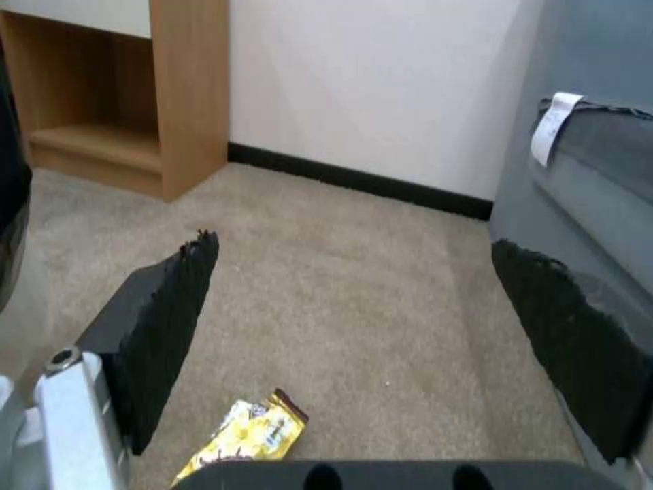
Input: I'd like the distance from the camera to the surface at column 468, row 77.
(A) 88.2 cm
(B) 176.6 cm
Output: A
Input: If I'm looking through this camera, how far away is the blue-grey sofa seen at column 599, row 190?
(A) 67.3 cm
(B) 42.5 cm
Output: B
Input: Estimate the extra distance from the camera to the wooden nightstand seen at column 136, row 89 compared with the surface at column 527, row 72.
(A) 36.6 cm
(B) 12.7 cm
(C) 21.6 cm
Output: C
